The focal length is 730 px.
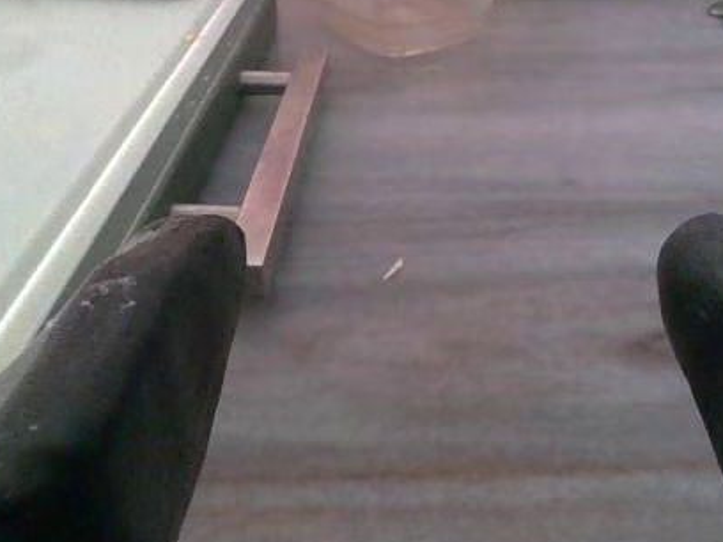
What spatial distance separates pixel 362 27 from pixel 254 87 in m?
0.07

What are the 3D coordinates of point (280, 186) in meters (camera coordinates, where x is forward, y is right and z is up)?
(0.216, -0.024, 0.025)

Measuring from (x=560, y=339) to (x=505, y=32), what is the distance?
20.8 centimetres

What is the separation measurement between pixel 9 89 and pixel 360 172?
0.12 meters

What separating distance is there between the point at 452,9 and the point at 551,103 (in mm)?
70

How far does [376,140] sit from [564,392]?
0.416 ft

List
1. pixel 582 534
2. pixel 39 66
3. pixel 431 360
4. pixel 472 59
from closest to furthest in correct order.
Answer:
pixel 582 534 → pixel 431 360 → pixel 39 66 → pixel 472 59

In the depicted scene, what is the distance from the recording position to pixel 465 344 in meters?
0.19

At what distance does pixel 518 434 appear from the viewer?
16.6 centimetres

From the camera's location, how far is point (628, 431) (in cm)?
16.7

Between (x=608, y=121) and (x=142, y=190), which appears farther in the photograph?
(x=608, y=121)

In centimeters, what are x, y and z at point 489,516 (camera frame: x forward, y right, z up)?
(15.2, 2.7, -5.0)

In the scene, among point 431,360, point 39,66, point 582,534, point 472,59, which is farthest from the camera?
point 472,59

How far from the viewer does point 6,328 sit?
0.16 m

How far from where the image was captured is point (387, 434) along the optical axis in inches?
6.56

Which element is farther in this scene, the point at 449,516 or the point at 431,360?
the point at 431,360

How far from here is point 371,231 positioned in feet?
0.73

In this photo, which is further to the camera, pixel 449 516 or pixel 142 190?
pixel 142 190

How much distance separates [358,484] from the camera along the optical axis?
15.7cm

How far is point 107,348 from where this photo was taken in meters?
0.07

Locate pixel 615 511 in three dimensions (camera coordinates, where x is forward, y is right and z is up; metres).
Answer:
(0.152, 0.053, -0.050)

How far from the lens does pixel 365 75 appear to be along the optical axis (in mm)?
308

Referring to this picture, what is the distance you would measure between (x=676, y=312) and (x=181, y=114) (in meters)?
0.18
